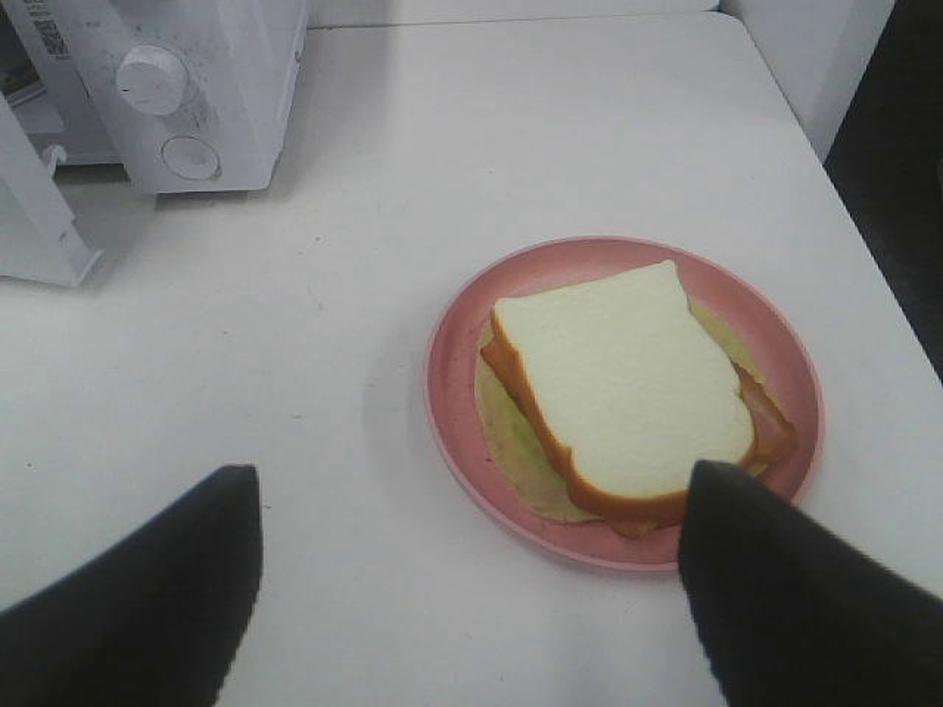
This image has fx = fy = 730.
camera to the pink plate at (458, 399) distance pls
408 millimetres.
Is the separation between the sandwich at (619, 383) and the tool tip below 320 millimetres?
Yes.
